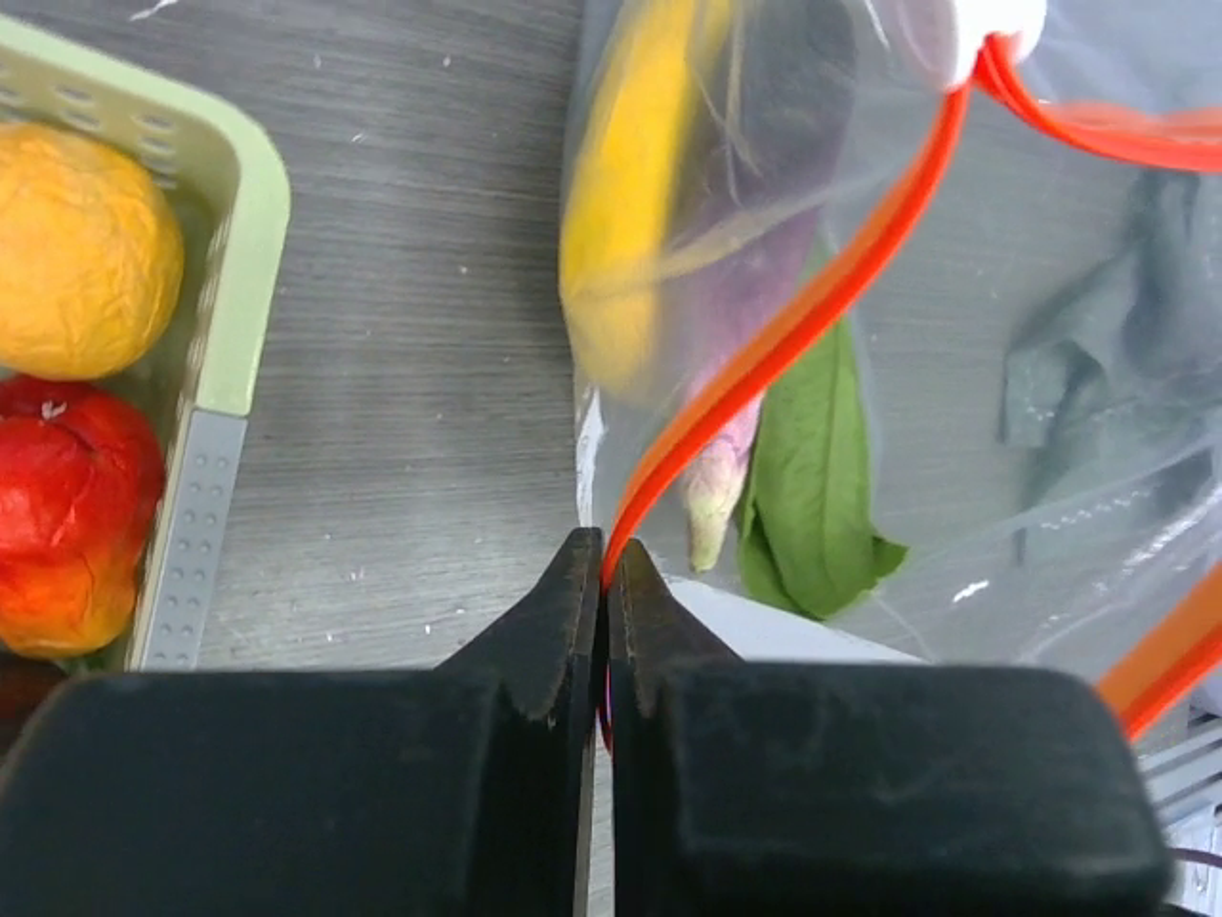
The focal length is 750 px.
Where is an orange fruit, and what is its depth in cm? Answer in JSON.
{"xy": [90, 237], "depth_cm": 16.7}
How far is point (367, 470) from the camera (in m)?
0.260
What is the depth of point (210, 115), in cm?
15.7
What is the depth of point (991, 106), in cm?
39.1
